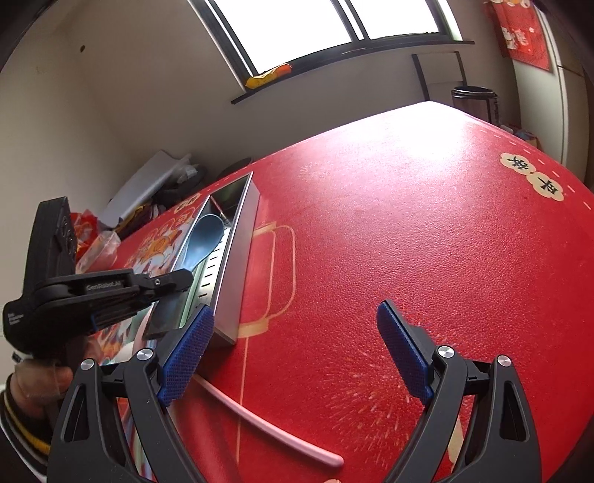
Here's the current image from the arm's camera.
depth of the spot at (150, 266) (cm) = 39.4
further back: the spot at (353, 107) or the spot at (422, 262) = spot at (353, 107)
far object the spot at (280, 116) vs the spot at (195, 412) = spot at (280, 116)
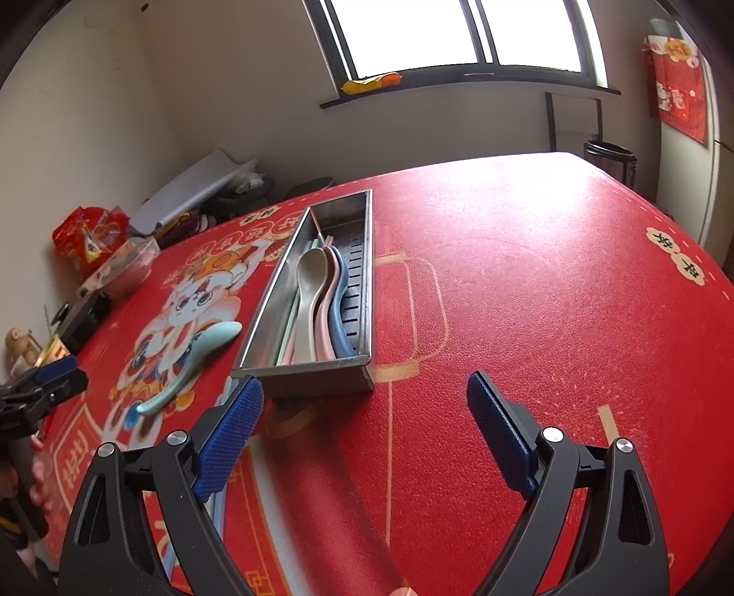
depth of the spot at (464, 123) (cm) = 100.2
further back: the spot at (517, 199) or the spot at (491, 101) = spot at (491, 101)
far object the spot at (424, 394) vs the spot at (164, 263) = spot at (164, 263)
